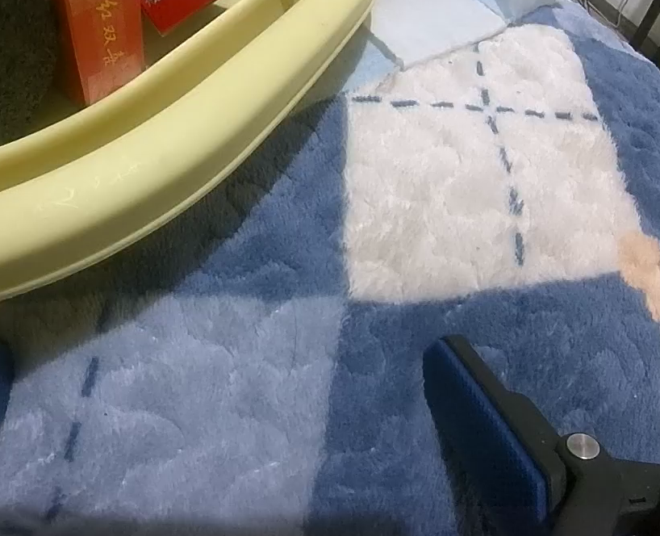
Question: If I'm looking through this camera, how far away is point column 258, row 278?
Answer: 129 millimetres

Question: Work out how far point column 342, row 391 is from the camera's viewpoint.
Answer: 117 millimetres

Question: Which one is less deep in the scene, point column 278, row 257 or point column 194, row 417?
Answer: Point column 194, row 417

